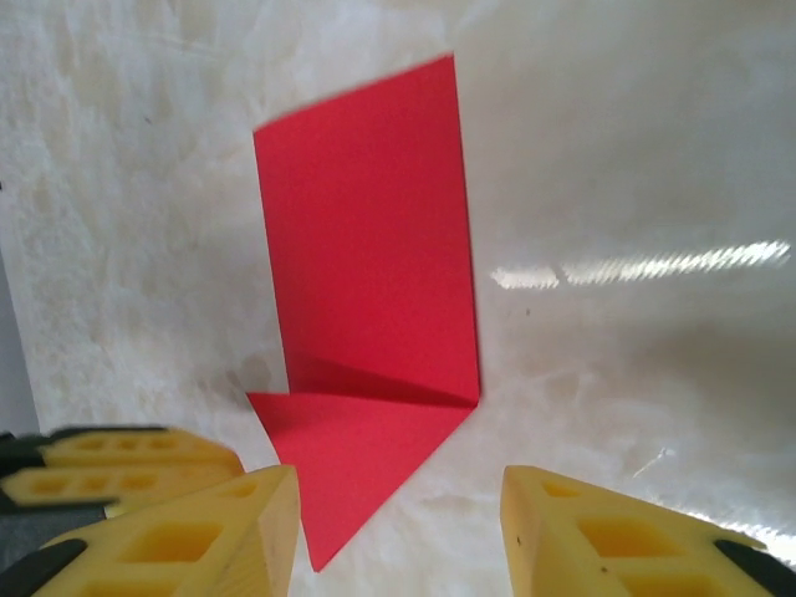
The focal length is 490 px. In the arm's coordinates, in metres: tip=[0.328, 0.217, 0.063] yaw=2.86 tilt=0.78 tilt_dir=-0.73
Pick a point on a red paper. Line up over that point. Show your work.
Red paper: pixel (361, 168)
Going straight down, the gripper lands at: (530, 413)
Error right in the image ≈ -0.061 m
Error up in the image ≈ 0.069 m
Image right, in the arm's axes = (cos(yaw), sin(yaw)) = (cos(2.86), sin(2.86)) = (-0.961, 0.278)
Image up, in the arm's axes = (-sin(yaw), cos(yaw)) = (-0.278, -0.961)
Move = error right × image right + error up × image up = -0.061 × (-0.961, 0.278) + 0.069 × (-0.278, -0.961) = (0.039, -0.083) m
Target = tip + move = (0.328, 0.217) + (0.039, -0.083) = (0.367, 0.134) m
Length of the move = √(0.039² + (-0.083)²) = 0.092 m
Already lined up (within 0.02 m)? 0.092 ≥ 0.02, so no
